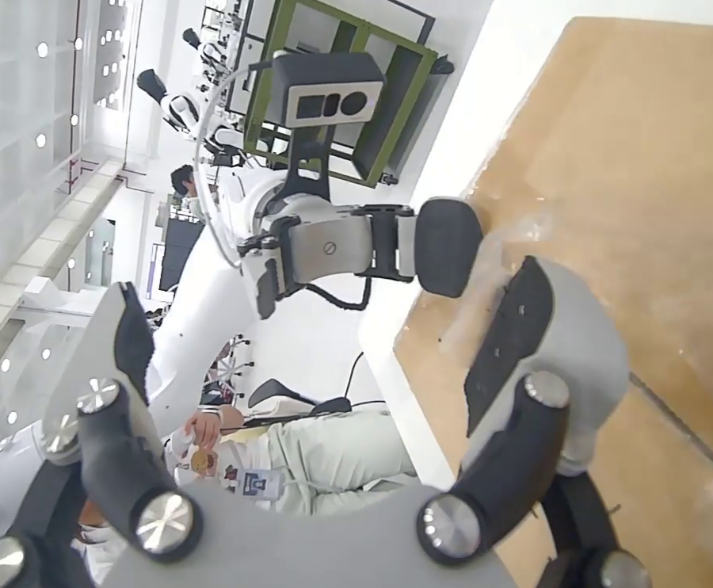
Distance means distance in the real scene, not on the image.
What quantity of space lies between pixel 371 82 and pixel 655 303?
0.597 ft

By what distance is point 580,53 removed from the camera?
0.176 metres

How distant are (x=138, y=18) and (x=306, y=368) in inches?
241.43

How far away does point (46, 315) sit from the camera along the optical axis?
504.7cm

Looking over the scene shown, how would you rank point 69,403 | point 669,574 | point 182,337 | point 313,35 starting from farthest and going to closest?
point 313,35
point 182,337
point 669,574
point 69,403

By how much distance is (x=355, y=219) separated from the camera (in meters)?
0.241

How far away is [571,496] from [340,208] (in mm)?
212

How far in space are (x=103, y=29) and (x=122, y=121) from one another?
4.599ft

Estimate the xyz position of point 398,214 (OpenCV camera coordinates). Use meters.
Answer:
(0.024, -0.049, 0.236)

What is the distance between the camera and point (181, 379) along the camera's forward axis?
41.7cm

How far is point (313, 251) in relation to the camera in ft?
0.775

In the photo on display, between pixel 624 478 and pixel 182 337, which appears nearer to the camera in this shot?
pixel 624 478

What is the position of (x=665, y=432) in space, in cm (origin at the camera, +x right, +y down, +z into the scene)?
(10.4, 4.7, 13.1)

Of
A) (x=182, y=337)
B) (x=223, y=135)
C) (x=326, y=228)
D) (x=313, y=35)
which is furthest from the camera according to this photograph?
(x=223, y=135)

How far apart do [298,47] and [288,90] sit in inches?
63.25

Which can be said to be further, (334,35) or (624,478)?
(334,35)

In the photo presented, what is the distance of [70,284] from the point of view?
18.059ft

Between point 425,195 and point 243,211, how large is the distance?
1.086ft

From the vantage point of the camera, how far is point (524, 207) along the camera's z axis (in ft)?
0.653

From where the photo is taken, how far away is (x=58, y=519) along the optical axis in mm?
65

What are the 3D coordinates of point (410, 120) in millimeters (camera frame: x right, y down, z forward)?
(242, -803, 1714)

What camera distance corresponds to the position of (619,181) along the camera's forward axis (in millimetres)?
155
